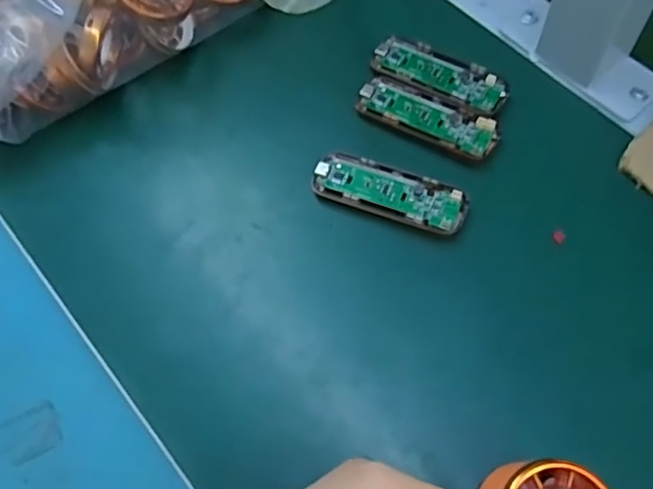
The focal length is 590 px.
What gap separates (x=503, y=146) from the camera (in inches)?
13.48

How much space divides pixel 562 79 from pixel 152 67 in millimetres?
251

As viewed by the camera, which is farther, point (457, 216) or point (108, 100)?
point (108, 100)

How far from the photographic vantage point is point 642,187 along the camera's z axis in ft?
1.029

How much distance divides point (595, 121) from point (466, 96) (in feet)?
0.248

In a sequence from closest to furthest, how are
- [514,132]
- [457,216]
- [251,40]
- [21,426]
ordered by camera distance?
[457,216] → [514,132] → [251,40] → [21,426]

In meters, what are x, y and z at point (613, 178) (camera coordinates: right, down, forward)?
(0.159, -0.036, 0.321)

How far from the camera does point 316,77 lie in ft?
1.329

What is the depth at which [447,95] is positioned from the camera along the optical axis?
0.341m

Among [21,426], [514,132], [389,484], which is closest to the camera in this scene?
[389,484]

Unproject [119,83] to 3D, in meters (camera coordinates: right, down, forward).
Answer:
(-0.127, -0.099, 0.368)

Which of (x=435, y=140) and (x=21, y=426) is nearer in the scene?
(x=435, y=140)

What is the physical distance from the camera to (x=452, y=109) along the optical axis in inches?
13.27

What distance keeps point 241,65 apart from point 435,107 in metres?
0.137

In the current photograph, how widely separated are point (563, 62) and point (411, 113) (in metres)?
0.098

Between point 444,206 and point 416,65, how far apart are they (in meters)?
0.099

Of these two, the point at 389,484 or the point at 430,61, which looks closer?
the point at 389,484

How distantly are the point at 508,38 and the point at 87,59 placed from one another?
9.80 inches

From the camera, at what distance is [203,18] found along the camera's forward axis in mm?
382

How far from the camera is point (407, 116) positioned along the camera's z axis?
33.9 cm

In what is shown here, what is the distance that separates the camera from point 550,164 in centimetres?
33.3

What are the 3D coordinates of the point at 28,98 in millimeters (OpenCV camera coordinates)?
(-166, -82, 338)

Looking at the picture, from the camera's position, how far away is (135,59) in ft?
1.203
